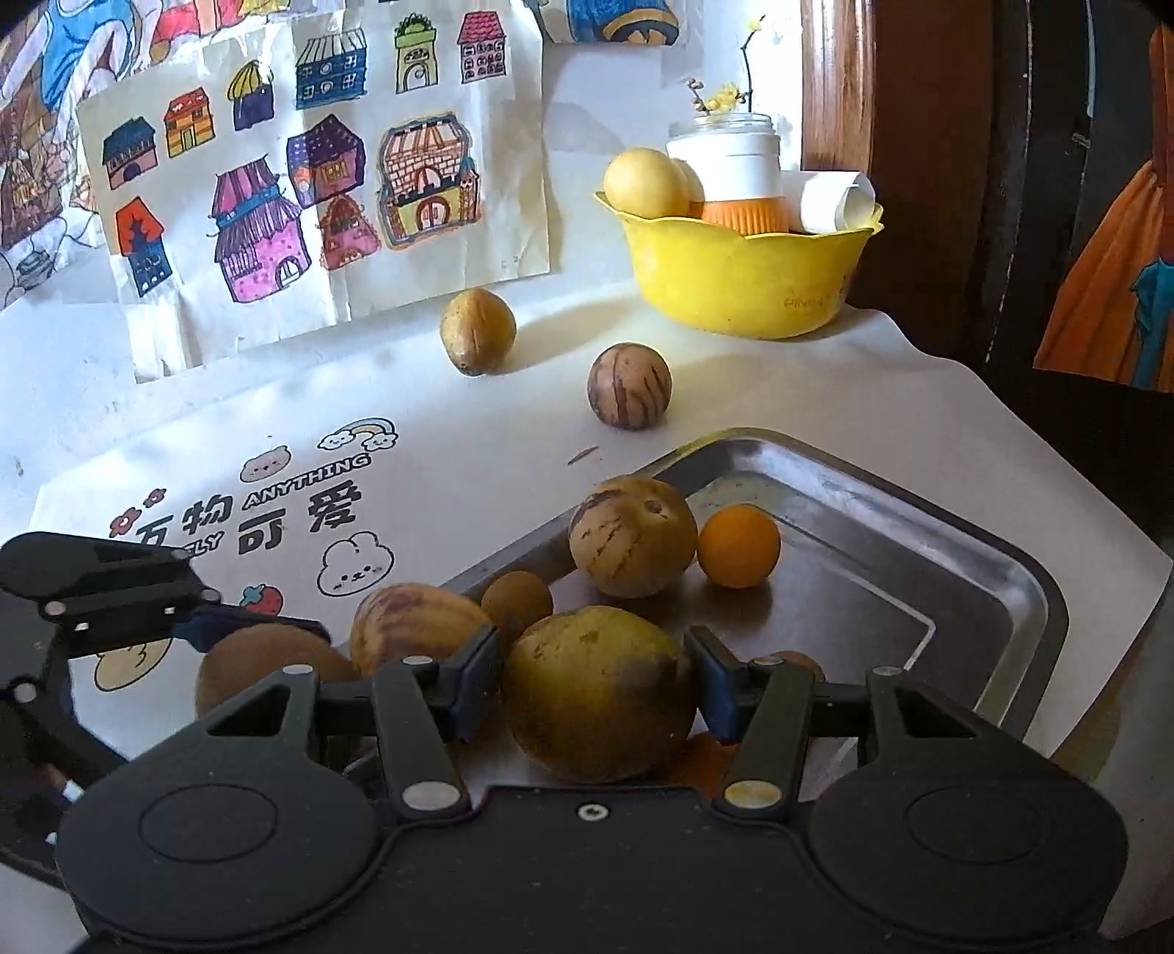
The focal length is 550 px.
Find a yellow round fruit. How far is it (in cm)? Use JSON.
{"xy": [739, 544], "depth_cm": 19.8}
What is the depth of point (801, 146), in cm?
37.9
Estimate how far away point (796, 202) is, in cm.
33.6
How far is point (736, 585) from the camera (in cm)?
20.4
